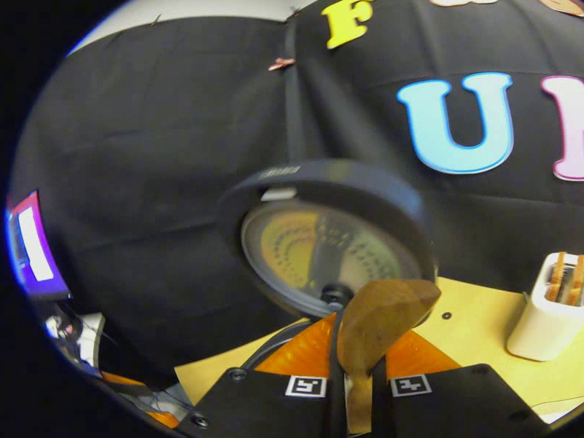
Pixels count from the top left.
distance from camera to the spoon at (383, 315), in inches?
about 3.0 in
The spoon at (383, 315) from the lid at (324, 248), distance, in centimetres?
about 15.8 cm
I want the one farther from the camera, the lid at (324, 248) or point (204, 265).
point (204, 265)
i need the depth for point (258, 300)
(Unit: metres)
about 1.155 m
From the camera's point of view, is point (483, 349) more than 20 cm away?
yes
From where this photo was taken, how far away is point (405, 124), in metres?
about 0.529 m
